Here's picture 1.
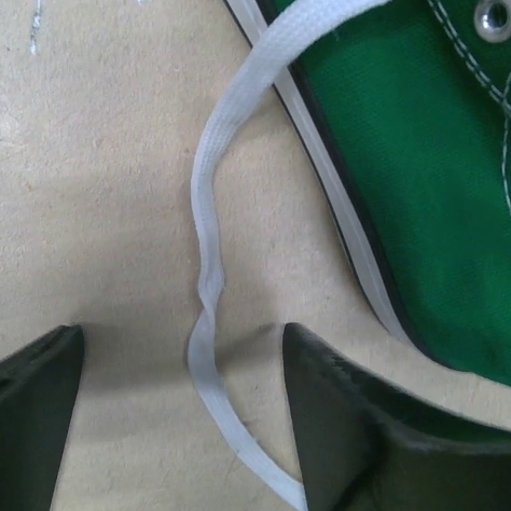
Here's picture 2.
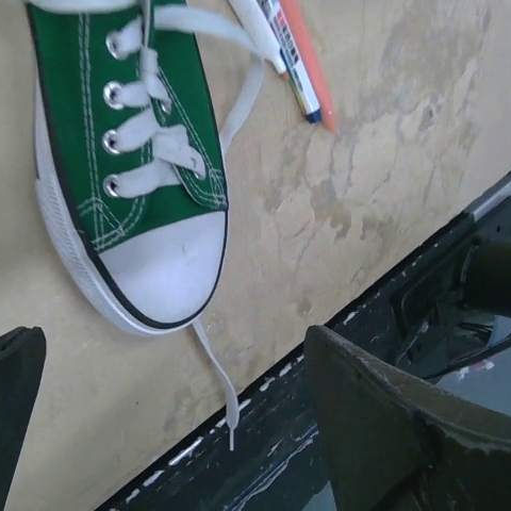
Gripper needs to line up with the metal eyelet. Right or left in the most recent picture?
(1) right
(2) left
2
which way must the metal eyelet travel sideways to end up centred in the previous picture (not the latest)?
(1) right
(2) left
2
